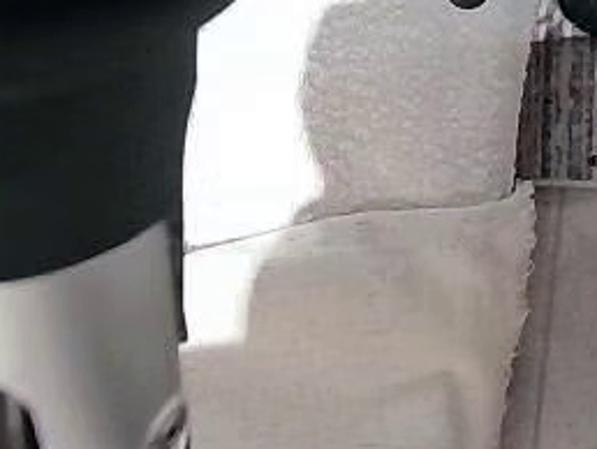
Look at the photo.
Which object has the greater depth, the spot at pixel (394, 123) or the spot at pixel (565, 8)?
spot at pixel (565, 8)

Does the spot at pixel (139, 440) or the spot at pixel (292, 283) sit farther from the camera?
spot at pixel (292, 283)

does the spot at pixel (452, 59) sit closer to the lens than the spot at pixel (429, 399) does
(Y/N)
Y

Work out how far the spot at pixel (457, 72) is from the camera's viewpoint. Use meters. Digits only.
0.397

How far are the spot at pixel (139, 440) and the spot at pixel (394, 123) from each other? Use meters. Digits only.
0.320

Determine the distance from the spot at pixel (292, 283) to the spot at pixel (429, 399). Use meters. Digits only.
0.134

